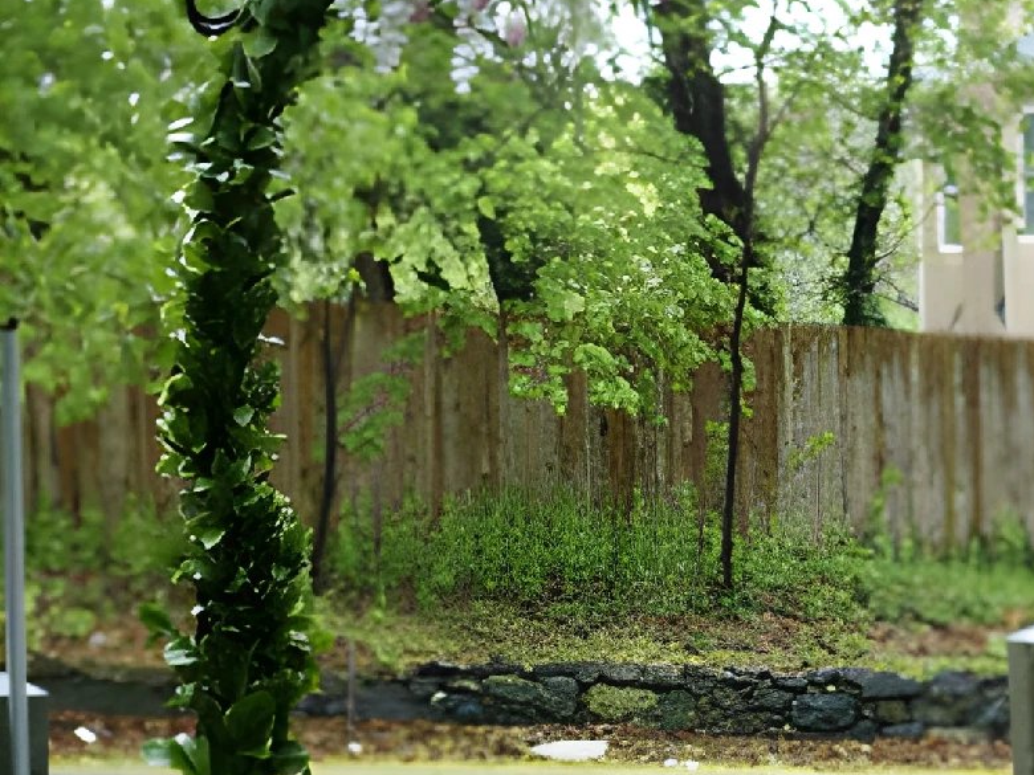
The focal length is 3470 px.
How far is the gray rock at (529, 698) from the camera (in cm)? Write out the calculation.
Endpoints: (480, 690), (578, 695)
Real size ≈ 20.6 cm
Size in pixels = √((578 − 480)² + (695 − 690)²) = 98 px
Distance from the camera = focal length × real size / size in pixels = 3470 × 20.6 / 98 = 729.4 cm
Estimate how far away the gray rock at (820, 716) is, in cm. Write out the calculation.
Endpoints: (790, 713), (858, 713)
Real size ≈ 14.2 cm
Size in pixels = 858 − 790 = 68 px
Distance from the camera = focal length × real size / size in pixels = 3470 × 14.2 / 68 = 724.6 cm
